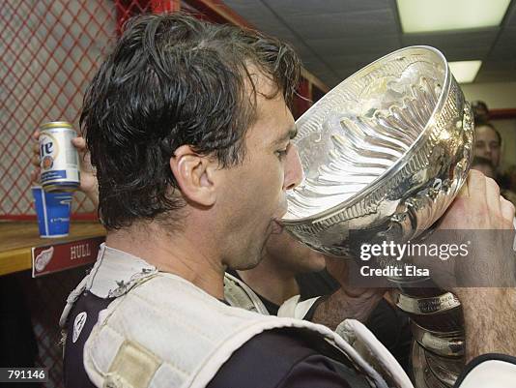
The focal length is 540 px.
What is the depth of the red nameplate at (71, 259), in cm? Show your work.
Opposite edges: (32, 262), (98, 250)
True size ≈ 12.6 cm
Apparent size = √((98 - 32)² + (262 - 250)²) = 67 px
Depth = focal length × true size / apparent size = 540 × 12.6 / 67 = 101.6 cm
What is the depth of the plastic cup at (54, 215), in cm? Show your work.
Opposite edges: (41, 187), (41, 237)
True size ≈ 9.9 cm
Apparent size = 237 - 187 = 50 px
Depth = focal length × true size / apparent size = 540 × 9.9 / 50 = 106.9 cm
